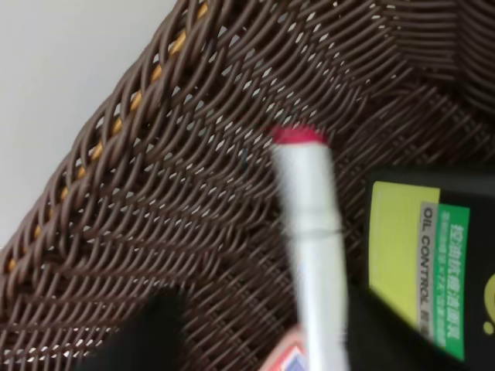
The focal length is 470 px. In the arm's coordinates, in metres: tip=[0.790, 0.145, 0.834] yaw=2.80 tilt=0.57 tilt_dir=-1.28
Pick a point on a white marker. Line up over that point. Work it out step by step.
White marker: at (309, 233)
Where the gripper would land: (312, 275)
Error right in the picture ≈ -0.001 m
Error up in the picture ≈ 0.015 m
Picture right, in the arm's axes = (cos(yaw), sin(yaw)) = (cos(2.80), sin(2.80)) = (-0.942, 0.335)
Picture up, in the arm's axes = (-sin(yaw), cos(yaw)) = (-0.335, -0.942)
Move = error right · picture right + error up · picture up = -0.001 · (-0.942, 0.335) + 0.015 · (-0.335, -0.942) = (-0.004, -0.014) m
Goal = tip + move = (0.790, 0.145) + (-0.004, -0.014) = (0.786, 0.131) m
Length of the move = √((-0.004)² + (-0.014)²) = 0.015 m
Lined up before moving (within 0.02 m)? 0.015 < 0.02, so yes
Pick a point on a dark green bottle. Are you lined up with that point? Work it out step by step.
Dark green bottle: at (433, 279)
Where the gripper would land: (312, 275)
Error right in the picture ≈ 0.042 m
Error up in the picture ≈ 0.004 m
Picture right, in the arm's axes = (cos(yaw), sin(yaw)) = (cos(2.80), sin(2.80)) = (-0.942, 0.335)
Picture up, in the arm's axes = (-sin(yaw), cos(yaw)) = (-0.335, -0.942)
Move = error right · picture right + error up · picture up = 0.042 · (-0.942, 0.335) + 0.004 · (-0.335, -0.942) = (-0.041, 0.010) m
Goal = tip + move = (0.790, 0.145) + (-0.041, 0.010) = (0.749, 0.155) m
Length of the move = √((-0.041)² + 0.010²) = 0.042 m
Lined up (within 0.02 m)? 0.042 ≥ 0.02, so no
